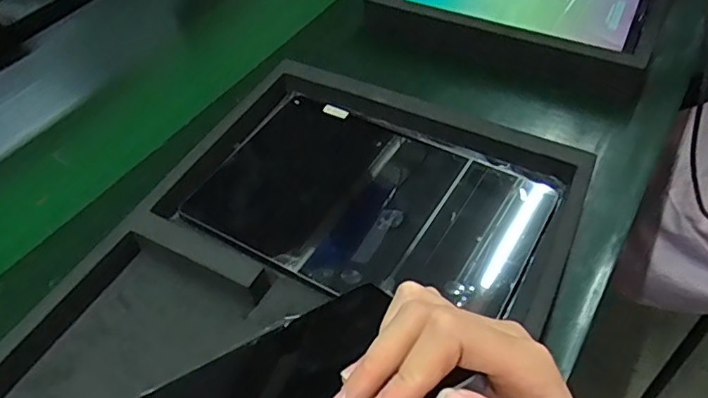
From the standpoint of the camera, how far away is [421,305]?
22.6cm

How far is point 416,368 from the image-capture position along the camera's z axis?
0.20m

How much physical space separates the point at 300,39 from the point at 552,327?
434 mm

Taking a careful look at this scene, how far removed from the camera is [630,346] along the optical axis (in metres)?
1.11

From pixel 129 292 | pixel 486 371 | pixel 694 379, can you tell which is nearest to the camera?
pixel 486 371

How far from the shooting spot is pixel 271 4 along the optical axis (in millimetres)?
1001

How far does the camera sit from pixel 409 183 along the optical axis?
0.45 meters

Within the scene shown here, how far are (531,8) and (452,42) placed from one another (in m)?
0.18

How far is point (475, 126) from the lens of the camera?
472mm

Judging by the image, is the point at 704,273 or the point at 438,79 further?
the point at 704,273

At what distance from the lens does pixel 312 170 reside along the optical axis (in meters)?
0.47

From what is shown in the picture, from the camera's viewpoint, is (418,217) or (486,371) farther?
(418,217)

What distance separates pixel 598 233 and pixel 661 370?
0.85 meters

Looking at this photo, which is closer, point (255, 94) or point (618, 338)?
point (255, 94)

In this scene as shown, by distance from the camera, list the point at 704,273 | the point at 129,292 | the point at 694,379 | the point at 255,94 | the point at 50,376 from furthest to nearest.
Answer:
the point at 694,379, the point at 704,273, the point at 255,94, the point at 129,292, the point at 50,376

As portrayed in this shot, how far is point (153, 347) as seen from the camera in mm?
378

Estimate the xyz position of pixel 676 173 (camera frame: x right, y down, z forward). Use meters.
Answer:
(0.397, -0.032, 0.688)

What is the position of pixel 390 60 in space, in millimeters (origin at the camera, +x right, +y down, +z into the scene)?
(40, -151, 608)

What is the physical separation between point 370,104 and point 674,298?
0.51 metres

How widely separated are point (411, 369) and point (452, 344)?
0.057ft

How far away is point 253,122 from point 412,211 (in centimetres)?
17.2

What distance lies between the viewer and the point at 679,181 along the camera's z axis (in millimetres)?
687

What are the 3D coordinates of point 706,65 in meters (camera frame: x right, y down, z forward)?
(0.411, -0.155, 0.652)
